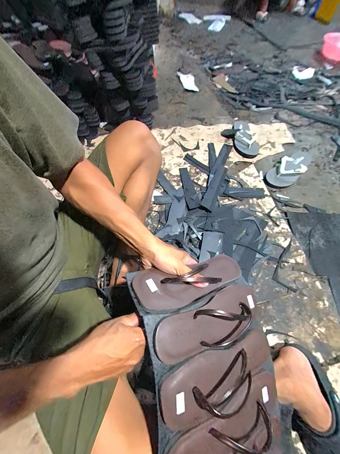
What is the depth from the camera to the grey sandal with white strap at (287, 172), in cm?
76.7
